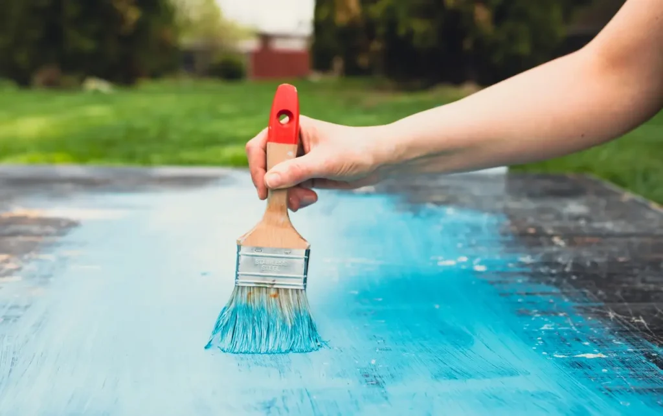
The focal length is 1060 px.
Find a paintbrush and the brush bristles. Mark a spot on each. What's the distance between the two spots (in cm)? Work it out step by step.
Paintbrush: at (270, 262), depth ≈ 88.0 cm
Brush bristles: at (266, 322), depth ≈ 87.1 cm
Gap in the image plane ≈ 4.8 cm
Depth gap = 88.0 - 87.1 = 0.9 cm
Total distance = √(gap in the image plane² + depth gap²) = √(4.8² + 0.9²) = 4.9 cm
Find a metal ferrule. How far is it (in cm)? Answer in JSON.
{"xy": [272, 268], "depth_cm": 88.0}
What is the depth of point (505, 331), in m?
0.895
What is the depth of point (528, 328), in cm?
90.4
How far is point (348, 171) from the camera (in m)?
0.885
